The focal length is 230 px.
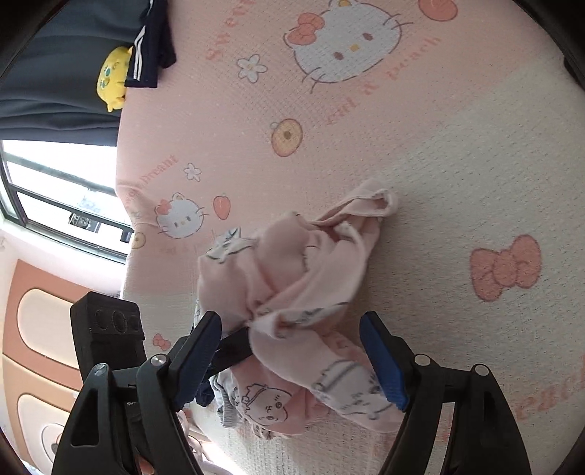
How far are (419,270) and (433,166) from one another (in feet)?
0.29

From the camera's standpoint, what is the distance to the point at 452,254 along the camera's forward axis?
134 mm

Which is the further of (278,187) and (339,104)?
(278,187)

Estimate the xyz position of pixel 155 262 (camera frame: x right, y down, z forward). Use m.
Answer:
(-0.372, 0.022, 0.538)

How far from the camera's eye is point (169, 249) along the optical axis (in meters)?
0.57

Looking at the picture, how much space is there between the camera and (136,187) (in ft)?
1.60

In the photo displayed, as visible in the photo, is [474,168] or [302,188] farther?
[302,188]

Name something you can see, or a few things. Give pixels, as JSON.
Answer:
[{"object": "window", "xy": [55, 205]}]

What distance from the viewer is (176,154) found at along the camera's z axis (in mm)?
406

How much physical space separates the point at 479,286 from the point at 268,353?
0.464 ft

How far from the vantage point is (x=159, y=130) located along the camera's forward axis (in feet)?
1.19

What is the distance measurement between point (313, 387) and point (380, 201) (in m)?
0.14

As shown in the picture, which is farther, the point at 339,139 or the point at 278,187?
the point at 278,187

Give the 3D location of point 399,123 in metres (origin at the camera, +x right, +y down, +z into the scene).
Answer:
(0.110, -0.135, 0.188)

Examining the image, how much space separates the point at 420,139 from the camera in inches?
6.67

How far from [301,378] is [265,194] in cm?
30.9

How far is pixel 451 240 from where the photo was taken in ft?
0.45

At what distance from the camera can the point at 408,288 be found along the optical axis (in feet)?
0.51
